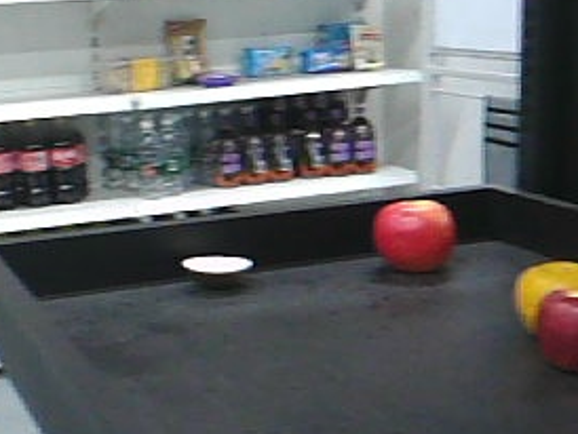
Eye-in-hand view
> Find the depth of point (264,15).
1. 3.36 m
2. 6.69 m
1
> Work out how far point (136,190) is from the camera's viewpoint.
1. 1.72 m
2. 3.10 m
2
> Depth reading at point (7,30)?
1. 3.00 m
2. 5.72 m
1
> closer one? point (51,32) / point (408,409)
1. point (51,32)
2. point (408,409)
2
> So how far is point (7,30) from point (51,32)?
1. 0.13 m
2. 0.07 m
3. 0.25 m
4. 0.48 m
1
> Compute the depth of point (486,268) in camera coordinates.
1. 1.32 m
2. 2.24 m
1
